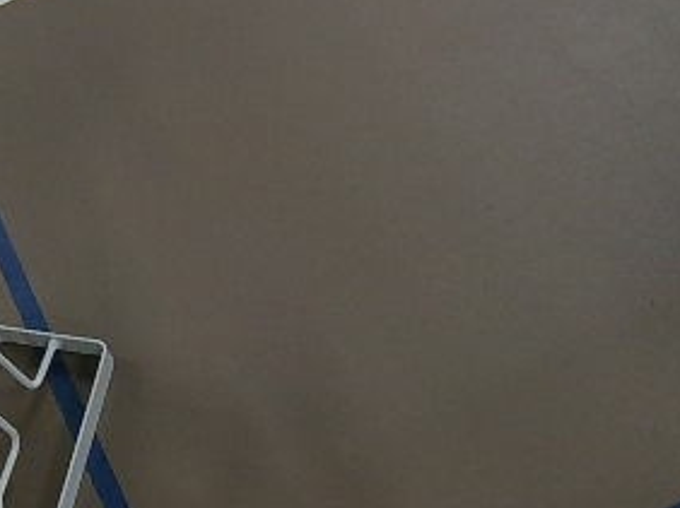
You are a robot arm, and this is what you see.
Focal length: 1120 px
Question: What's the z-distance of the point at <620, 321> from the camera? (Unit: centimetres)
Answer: 48.1 centimetres.

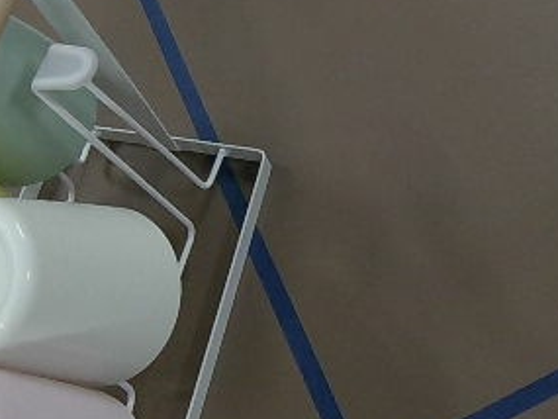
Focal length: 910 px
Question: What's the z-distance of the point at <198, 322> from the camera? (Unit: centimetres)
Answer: 47.3 centimetres.

